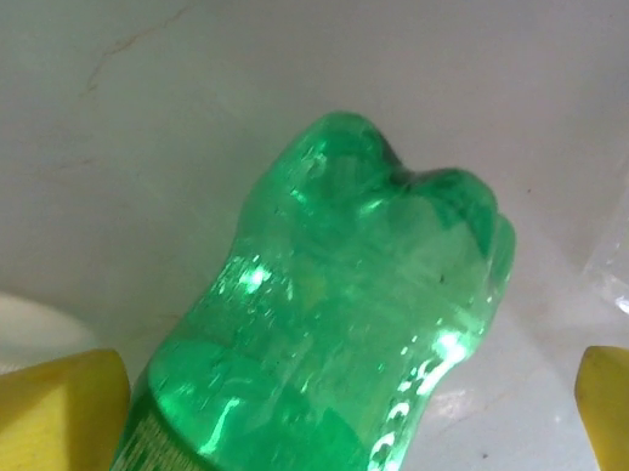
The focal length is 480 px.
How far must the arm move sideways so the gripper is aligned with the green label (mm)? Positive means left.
+33
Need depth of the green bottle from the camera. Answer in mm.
90
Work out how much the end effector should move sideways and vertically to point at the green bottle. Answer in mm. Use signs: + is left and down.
-2, -18
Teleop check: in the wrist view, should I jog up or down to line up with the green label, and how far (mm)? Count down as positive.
+3
